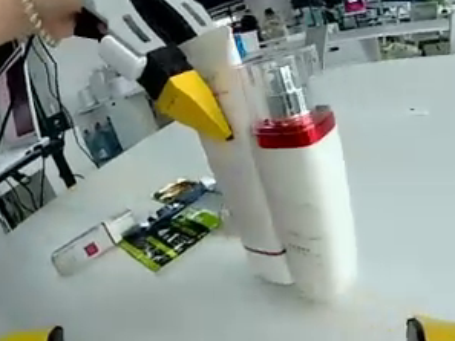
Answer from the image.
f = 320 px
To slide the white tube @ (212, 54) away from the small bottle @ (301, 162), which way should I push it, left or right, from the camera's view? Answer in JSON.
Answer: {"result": "left"}
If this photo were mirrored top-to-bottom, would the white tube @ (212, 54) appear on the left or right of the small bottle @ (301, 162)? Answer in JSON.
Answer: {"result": "left"}
